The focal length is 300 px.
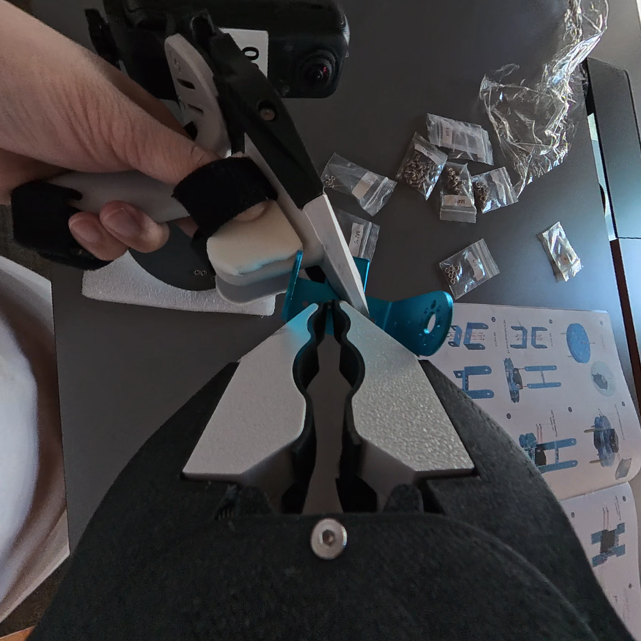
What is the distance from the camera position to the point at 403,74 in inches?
11.94

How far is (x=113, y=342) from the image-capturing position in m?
0.199

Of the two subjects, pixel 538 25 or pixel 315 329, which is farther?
pixel 538 25

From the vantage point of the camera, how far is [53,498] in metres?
0.184

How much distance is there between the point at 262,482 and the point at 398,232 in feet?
0.848

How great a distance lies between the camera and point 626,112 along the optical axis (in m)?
0.424

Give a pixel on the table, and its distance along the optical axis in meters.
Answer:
[131,359], 0.201 meters

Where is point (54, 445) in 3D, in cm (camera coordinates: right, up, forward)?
(-16.3, -7.8, 18.9)

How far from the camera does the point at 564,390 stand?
12.15 inches

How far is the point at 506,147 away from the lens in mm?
334

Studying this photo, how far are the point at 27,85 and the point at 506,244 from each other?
0.367 metres

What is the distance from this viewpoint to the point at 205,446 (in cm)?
7.0

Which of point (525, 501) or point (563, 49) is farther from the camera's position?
point (563, 49)

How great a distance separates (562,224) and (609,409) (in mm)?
221

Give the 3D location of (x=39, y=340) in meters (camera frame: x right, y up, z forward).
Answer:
(-0.174, -0.013, 0.194)

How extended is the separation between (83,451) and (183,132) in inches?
7.49

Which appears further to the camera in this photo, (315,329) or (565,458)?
(565,458)

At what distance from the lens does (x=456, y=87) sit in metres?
0.323
